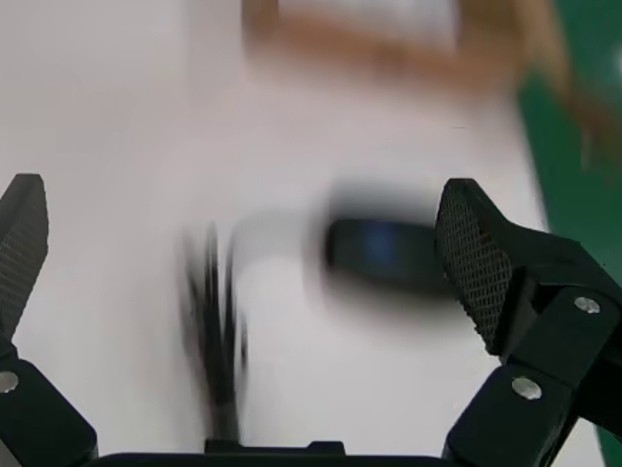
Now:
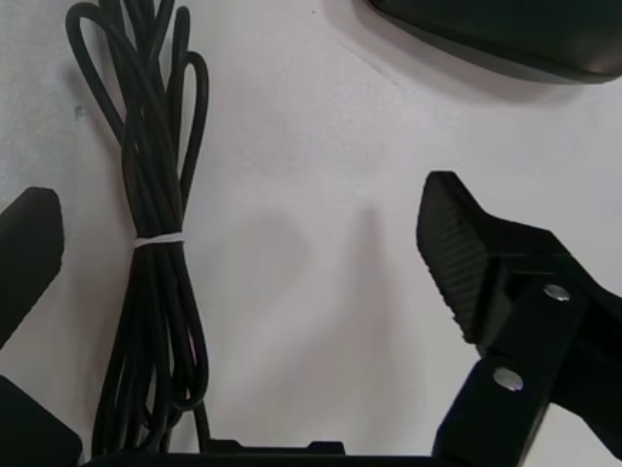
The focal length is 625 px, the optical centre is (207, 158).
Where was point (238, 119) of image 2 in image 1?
[259, 347]
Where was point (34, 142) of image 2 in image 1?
[147, 369]
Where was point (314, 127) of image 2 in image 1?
[303, 349]
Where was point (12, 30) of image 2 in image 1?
[133, 306]
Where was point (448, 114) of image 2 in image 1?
[382, 334]
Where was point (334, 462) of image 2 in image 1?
on the gripper
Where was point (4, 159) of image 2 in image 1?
[132, 380]
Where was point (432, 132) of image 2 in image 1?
[374, 346]
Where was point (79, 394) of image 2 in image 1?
out of view
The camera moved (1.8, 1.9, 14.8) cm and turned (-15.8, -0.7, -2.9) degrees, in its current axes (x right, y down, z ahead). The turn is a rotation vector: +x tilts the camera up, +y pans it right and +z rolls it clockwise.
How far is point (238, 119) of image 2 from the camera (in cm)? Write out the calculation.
Same point in image 1: (259, 347)
Lens distortion: small
Without the rotation = (259, 347) rotated by (15.8, 0.7, 2.9) degrees = (259, 172)
Parallax in y = 172 − 119 = 53 px
Pixels from centre = 172 − 158 = 14 px
Depth = (focal length × move down − pixels from centre × move ahead) / parallax = (625 × 1.9 − 14 × 14.8) / 53 = (1187.5 − 207.2) / 53 = 980.3 / 53 = 18.5 cm
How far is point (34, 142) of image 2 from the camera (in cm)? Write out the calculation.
Same point in image 1: (147, 369)
Lens distortion: small
Without the rotation = (147, 369) rotated by (15.8, 0.7, 2.9) degrees = (152, 186)
Parallax in x = 152 − 34 = 118 px
Pixels from centre = 152 − 207 = -55 px
Depth = (focal length × move right − pixels from centre × move ahead) / parallax = (625 × 1.8 − (-55) × 14.8) / 118 = (1125 − (-814)) / 118 = 1939 / 118 = 16.4 cm
